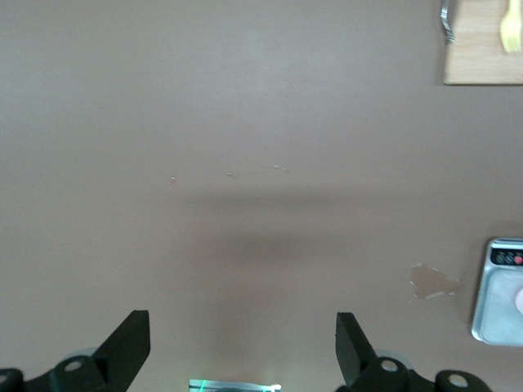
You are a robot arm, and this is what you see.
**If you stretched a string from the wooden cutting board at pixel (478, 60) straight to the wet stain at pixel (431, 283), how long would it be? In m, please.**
0.388m

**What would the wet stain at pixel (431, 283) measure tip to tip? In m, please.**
0.087m

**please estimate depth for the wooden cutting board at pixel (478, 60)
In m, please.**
0.492m

